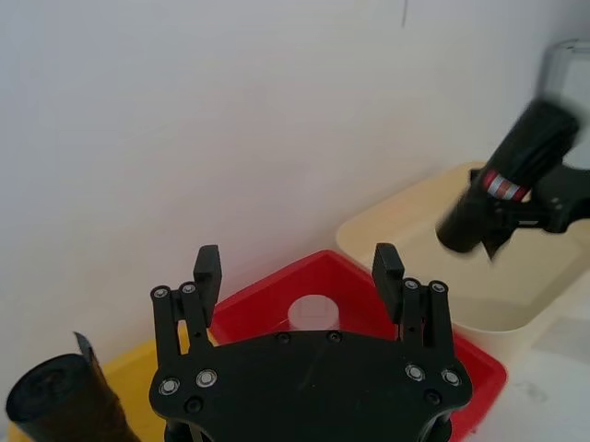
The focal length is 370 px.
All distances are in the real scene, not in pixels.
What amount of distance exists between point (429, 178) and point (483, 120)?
0.18m

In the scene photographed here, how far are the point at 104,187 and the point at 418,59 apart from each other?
447 millimetres

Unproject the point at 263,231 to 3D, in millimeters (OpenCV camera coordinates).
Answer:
(-43, 8, 481)

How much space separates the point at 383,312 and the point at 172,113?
30.5cm

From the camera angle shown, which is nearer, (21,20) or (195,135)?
(21,20)

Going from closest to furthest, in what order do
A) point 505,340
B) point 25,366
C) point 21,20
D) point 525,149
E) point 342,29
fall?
point 525,149 < point 21,20 < point 505,340 < point 25,366 < point 342,29

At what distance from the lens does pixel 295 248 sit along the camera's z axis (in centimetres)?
52.6

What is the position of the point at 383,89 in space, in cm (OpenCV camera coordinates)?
(12.1, -18.9, 50.4)

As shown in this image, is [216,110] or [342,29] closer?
[216,110]

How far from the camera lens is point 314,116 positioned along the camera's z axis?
457 millimetres

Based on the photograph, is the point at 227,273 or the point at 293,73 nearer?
the point at 293,73

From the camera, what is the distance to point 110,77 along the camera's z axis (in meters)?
0.32

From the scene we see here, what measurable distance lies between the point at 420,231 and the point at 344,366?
543 mm

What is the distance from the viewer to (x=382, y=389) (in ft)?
0.31

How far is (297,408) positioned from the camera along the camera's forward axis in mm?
91

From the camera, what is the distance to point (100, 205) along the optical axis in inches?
13.96

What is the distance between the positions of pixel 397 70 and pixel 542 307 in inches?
14.18

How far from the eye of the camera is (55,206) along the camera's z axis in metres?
0.33

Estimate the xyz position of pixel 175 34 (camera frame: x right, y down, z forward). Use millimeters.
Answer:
(-111, -177, 334)

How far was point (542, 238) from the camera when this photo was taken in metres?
0.55

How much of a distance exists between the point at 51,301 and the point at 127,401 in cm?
12.6

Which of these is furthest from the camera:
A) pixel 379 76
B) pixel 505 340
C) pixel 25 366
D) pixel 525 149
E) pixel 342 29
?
pixel 379 76

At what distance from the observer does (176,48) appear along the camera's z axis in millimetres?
339
